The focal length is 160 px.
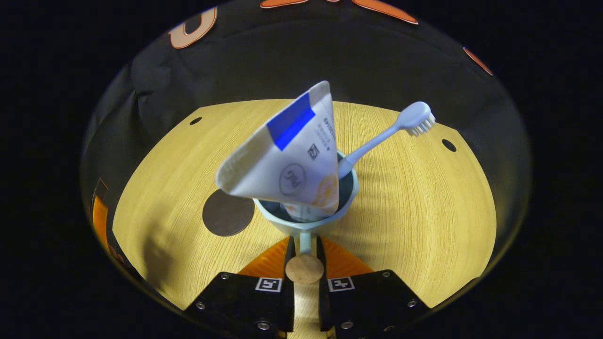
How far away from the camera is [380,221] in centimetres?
17.5

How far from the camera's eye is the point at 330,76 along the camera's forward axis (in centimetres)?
35.5

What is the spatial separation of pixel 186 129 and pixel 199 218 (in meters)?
0.378

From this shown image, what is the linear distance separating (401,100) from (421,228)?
0.432m

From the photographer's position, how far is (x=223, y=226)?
18.3 centimetres

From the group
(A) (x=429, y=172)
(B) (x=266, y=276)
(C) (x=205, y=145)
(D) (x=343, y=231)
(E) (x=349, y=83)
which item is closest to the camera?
(B) (x=266, y=276)

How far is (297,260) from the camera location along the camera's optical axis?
0.084 m

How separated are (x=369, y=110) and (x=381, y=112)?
0.140ft

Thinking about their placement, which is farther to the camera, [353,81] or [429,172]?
[353,81]

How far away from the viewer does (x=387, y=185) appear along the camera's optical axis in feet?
0.683

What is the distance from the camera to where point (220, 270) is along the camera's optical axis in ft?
0.454

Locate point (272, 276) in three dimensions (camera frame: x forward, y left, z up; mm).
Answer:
(70, 18, -70)

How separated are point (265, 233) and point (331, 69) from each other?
0.473 metres

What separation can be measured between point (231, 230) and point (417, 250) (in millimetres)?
266

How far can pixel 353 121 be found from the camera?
1.084ft

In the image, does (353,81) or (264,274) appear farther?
(353,81)

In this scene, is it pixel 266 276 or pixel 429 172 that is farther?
pixel 429 172

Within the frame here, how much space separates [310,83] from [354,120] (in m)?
0.212

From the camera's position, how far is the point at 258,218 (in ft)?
0.627

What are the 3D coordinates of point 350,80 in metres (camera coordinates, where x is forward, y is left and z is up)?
(0.350, -0.141, 0.315)

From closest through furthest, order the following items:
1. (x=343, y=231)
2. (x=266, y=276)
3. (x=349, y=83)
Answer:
1. (x=266, y=276)
2. (x=343, y=231)
3. (x=349, y=83)

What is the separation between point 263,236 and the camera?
0.574ft

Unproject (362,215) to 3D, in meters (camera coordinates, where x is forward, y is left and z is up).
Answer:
(0.187, -0.080, -0.064)
